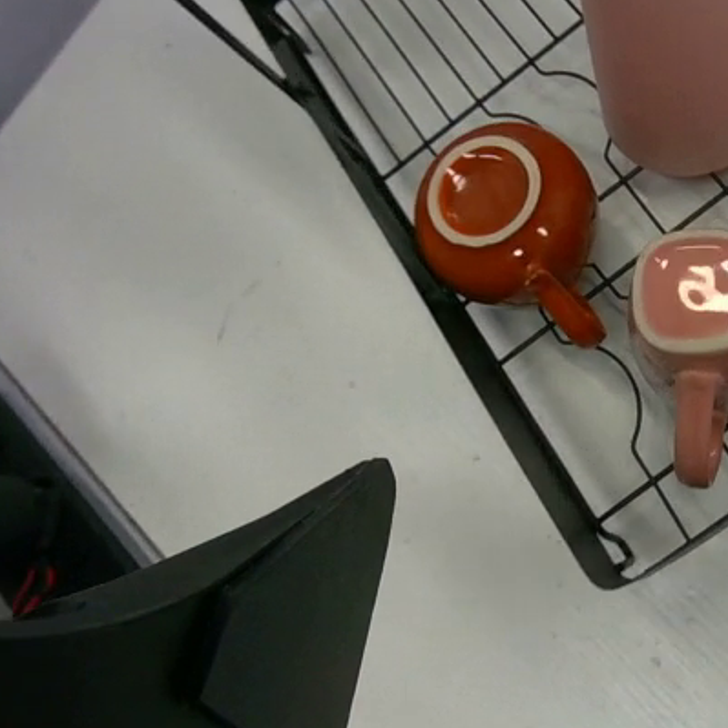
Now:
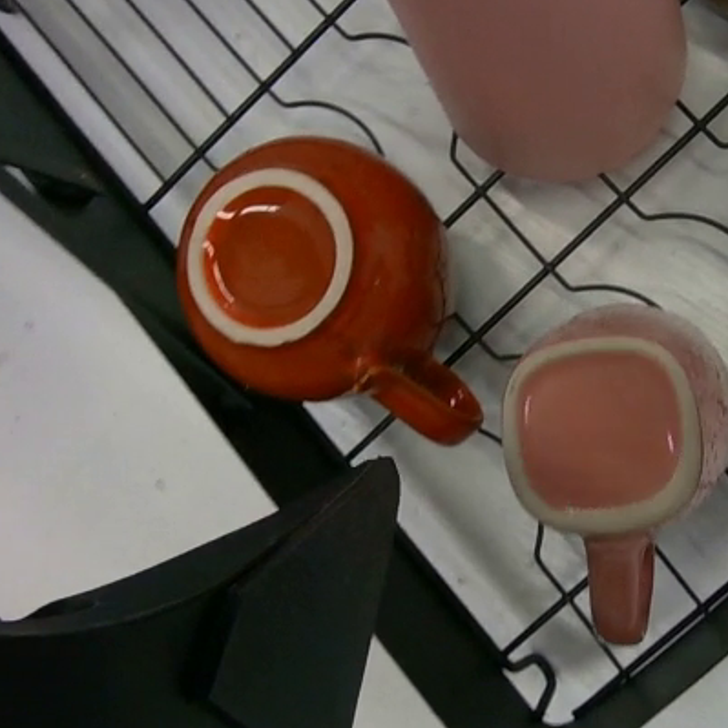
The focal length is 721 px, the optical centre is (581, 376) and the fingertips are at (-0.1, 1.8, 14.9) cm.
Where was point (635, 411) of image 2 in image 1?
[720, 276]
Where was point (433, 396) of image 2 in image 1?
[576, 303]
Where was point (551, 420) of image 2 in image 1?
[664, 281]
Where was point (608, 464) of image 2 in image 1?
[699, 309]
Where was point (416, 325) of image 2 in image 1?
[568, 258]
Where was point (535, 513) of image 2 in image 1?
[644, 357]
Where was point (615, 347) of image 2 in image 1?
[711, 238]
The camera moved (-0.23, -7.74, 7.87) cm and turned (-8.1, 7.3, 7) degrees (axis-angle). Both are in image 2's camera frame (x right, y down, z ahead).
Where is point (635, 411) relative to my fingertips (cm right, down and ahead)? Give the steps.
Match in image 1: (720, 276)
Lens distortion: small
Corrected for the turn = (720, 276) rotated by (8.1, -7.3, -7) degrees = (610, 161)
Shift in y = 161 − 411 = -250 px
Pixels from centre = 161 − 376 = -215 px
Depth = (focal length × move down − pixels from centre × move ahead) ÷ shift = (721 × (-7.74) − (-215) × 7.87) ÷ (-250) = (-5580.54 − (-1692.05)) ÷ (-250) = -3888.49 ÷ (-250) = 15.6 cm
Right of the camera = (x − centre x) × depth ÷ focal length = (635 − 581) × 15.6 ÷ 721 = 1.2 cm
Down from the camera = (y − centre y) × depth ÷ focal length = (411 − 376) × 15.6 ÷ 721 = 0.8 cm
From the fingertips = (right, down, depth) − fingertips = (1.2, 0.8, 15.6) − (-0.1, 1.8, 14.9) = (1.3, -1.0, 0.7) cm
Between the fingers? maybe
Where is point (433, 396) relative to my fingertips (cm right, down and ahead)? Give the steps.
Match in image 1: (576, 303)
Lens distortion: small
Corrected for the turn = (576, 303) rotated by (8.1, -7.3, -7) degrees = (467, 204)
Shift in y = 204 − 396 = -192 px
Pixels from centre = 204 − 376 = -172 px
Depth = (focal length × move down − pixels from centre × move ahead) ÷ shift = (721 × (-7.74) − (-172) × 7.87) ÷ (-192) = (-5580.54 − (-1353.64)) ÷ (-192) = -4226.9 ÷ (-192) = 22.0 cm
Right of the camera = (x − centre x) × depth ÷ focal length = (433 − 581) × 22.0 ÷ 721 = -4.5 cm
Down from the camera = (y − centre y) × depth ÷ focal length = (396 − 376) × 22.0 ÷ 721 = 0.6 cm
From the fingertips = (right, down, depth) − fingertips = (-4.5, 0.6, 22.0) − (-0.1, 1.8, 14.9) = (-4.4, -1.2, 7.1) cm
Between the fingers? no
